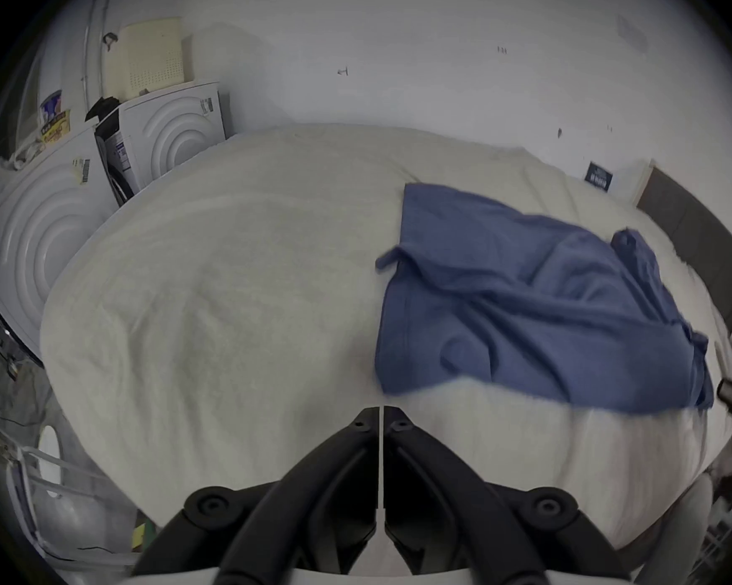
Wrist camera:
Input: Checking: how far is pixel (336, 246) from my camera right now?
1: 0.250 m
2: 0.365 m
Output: 1: 0.250 m
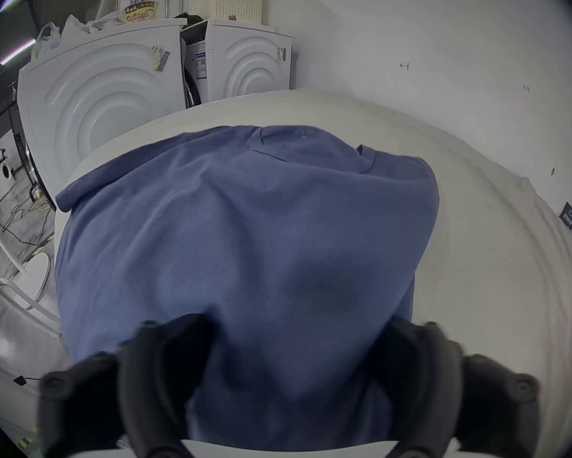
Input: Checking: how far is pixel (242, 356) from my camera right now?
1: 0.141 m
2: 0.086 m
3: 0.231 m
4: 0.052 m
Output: 2: 0.086 m
